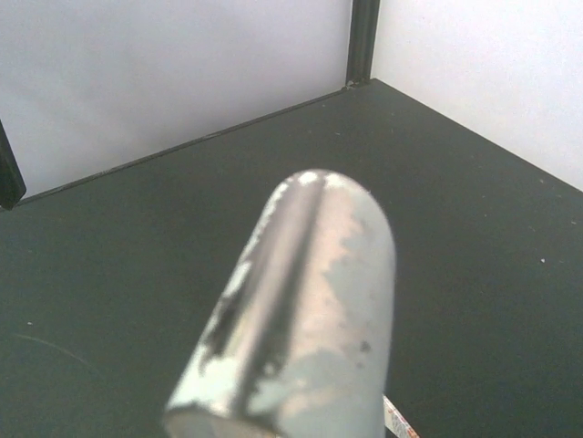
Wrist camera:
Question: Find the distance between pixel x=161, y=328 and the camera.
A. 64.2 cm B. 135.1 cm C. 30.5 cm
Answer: C.

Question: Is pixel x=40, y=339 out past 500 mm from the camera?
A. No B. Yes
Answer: A.

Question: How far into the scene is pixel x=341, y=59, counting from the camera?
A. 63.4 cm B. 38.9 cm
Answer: A.

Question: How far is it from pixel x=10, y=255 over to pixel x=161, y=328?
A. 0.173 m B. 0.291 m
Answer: A.

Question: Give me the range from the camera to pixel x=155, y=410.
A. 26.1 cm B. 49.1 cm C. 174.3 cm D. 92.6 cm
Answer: A.

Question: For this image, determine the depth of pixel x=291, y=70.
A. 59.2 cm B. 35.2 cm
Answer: A.

